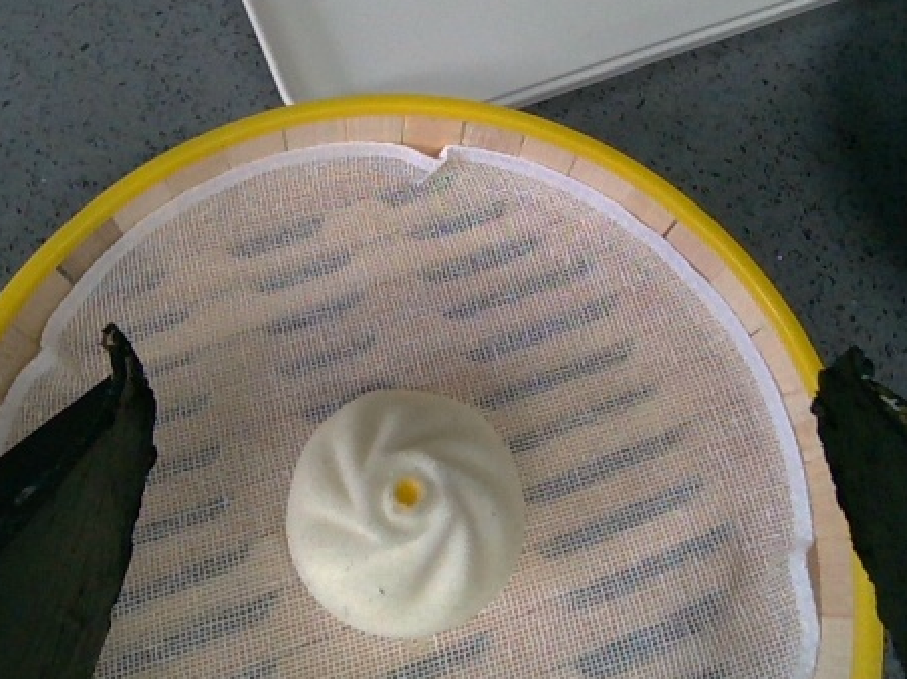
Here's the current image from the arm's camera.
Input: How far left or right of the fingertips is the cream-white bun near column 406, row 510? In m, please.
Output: The left-right offset of the cream-white bun near column 406, row 510 with respect to the end effector is 0.009m left.
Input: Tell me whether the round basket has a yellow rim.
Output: Yes, the round basket has a yellow rim.
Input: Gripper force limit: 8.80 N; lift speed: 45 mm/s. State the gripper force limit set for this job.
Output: The gripper force limit is 8.80 N.
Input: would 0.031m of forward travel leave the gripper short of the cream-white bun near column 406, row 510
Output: yes
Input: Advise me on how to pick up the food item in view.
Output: Grip its sides gently, without squashing it.
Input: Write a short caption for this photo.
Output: A robot gripper hovers over a round, cloth-lined steamer basket holding a single swirled bun.
